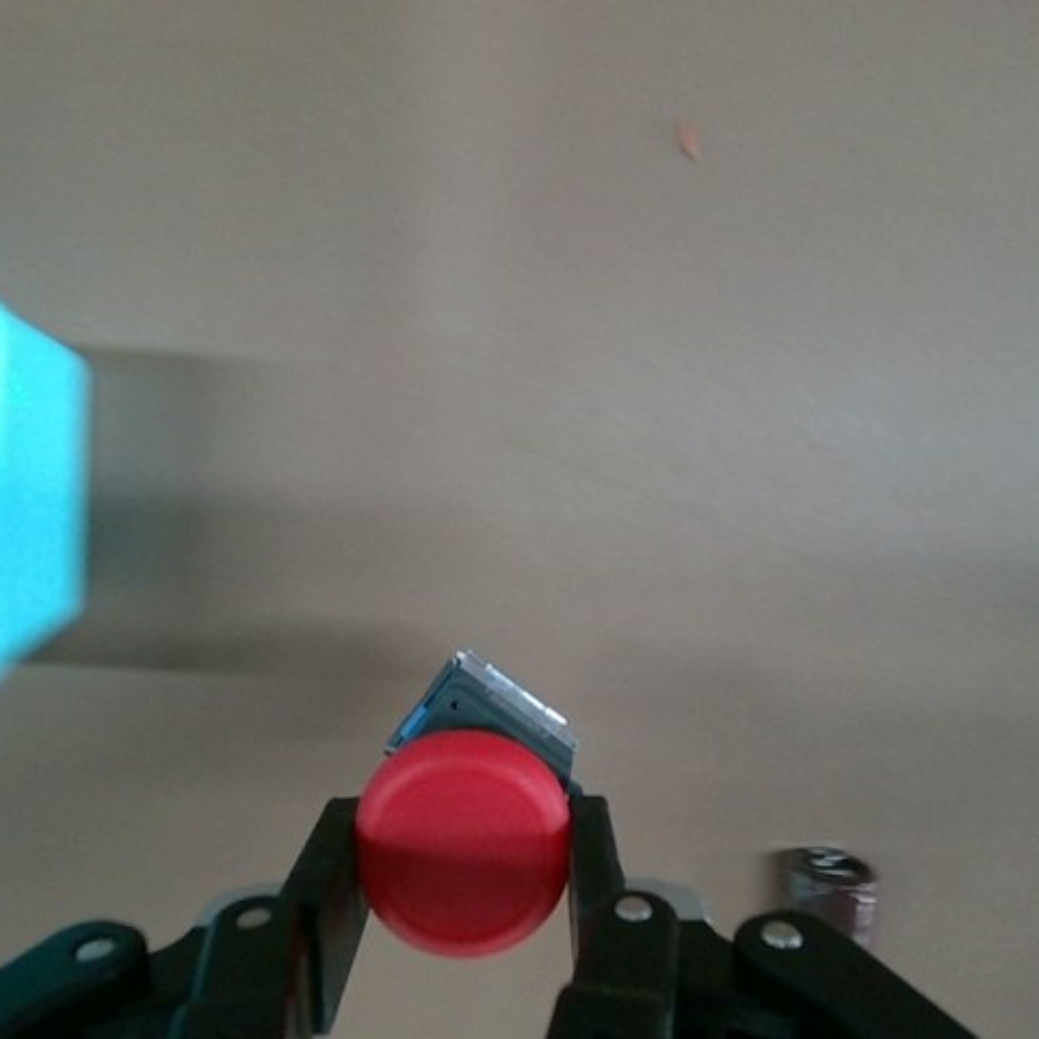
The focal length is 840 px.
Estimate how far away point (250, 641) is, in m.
0.295
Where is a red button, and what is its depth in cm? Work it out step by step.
Position in the image: (462, 827)
Edges: (463, 730), (463, 955)
Size in pixels = 955 − 730 = 225 px
Physical size ≈ 3.8 cm
Distance = focal length × physical size / size in pixels = 840 × 3.8 / 225 = 14.2 cm
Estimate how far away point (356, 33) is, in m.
0.283
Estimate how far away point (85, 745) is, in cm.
29.3
